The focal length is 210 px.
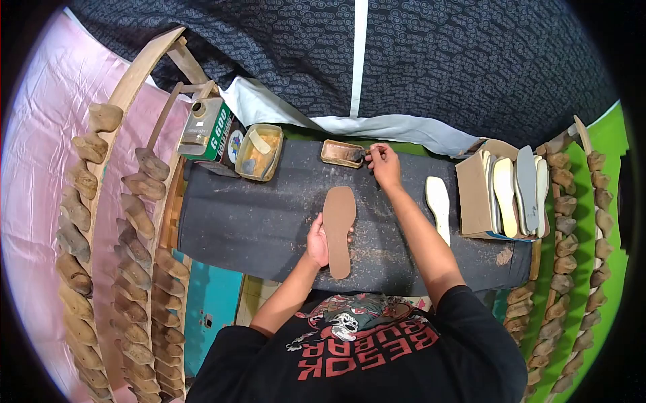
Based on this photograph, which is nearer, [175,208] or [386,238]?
[386,238]

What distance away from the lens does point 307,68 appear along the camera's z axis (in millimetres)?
517

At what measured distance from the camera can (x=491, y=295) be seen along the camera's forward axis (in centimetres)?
72.4

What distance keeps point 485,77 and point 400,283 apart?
2.354 ft

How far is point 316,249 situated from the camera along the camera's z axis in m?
0.506

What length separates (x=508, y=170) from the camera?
42.6 cm

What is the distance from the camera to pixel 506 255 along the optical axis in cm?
52.5

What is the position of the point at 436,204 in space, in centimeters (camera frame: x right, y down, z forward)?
(38.7, 0.7, 59.9)

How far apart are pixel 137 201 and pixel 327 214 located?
2.065 feet

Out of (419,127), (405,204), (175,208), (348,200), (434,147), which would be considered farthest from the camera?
(434,147)

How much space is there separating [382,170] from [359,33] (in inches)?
14.07

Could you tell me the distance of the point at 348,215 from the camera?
52.5 centimetres

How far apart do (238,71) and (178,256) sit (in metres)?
0.925

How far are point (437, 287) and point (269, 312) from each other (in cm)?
37.5

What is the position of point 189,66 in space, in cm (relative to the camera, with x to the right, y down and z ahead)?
(-43.1, -46.1, 49.1)

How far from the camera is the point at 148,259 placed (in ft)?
1.427

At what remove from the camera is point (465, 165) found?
20.05 inches

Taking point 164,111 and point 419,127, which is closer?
point 164,111

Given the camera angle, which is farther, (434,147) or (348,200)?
(434,147)

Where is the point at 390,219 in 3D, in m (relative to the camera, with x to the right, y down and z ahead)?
(0.228, 0.052, 0.618)

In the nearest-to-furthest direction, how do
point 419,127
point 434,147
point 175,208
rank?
1. point 175,208
2. point 419,127
3. point 434,147

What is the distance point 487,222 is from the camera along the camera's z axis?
430mm

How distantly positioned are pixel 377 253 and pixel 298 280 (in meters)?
0.257
